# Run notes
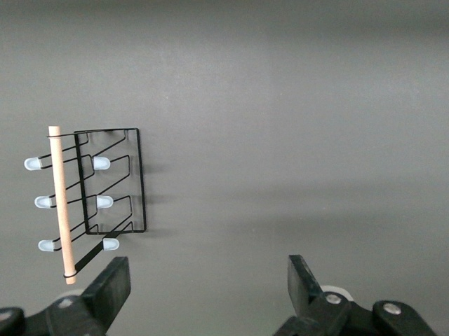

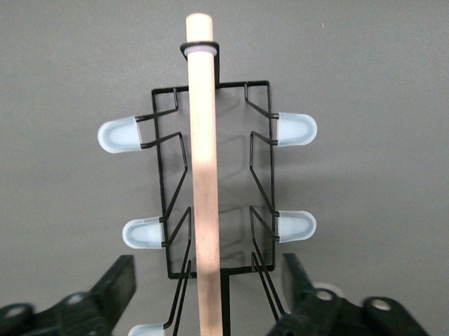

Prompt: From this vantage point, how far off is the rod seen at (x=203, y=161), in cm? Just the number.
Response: 14.1

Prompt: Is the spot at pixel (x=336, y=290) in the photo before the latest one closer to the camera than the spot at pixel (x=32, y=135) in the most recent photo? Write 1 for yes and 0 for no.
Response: 0

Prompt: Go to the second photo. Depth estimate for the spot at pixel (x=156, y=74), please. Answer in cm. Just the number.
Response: 30.0

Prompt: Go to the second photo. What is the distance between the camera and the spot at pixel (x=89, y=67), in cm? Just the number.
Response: 29.7

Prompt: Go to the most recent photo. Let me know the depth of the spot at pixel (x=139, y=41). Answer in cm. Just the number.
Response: 29.5

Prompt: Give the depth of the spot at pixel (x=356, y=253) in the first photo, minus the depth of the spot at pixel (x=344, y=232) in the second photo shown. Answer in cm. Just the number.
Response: 26.1

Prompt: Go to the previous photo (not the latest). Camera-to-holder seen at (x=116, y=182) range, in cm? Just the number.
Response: 57.6

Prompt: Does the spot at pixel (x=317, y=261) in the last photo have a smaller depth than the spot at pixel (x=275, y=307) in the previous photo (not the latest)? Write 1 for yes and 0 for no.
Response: 1

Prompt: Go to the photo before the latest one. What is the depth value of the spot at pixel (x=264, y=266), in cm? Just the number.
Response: 60.3

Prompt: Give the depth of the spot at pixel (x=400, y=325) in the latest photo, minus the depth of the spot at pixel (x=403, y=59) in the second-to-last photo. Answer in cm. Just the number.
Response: -44.2

